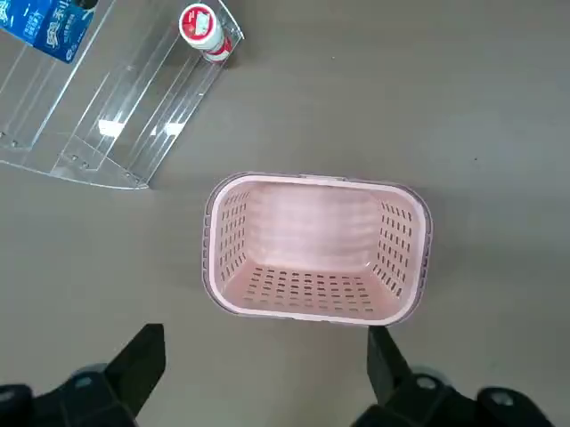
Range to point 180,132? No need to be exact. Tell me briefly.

Approximately 61 cm.

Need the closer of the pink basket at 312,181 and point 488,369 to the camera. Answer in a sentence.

The closer one is the pink basket at 312,181.

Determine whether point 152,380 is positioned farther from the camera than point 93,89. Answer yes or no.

No

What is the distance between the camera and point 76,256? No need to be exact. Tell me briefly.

Roughly 66 cm.

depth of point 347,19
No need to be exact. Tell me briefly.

Estimated at 57 cm.

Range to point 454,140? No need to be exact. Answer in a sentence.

That's 60 cm.

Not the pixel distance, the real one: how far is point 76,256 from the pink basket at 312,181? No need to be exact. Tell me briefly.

Somewhere around 50 cm.

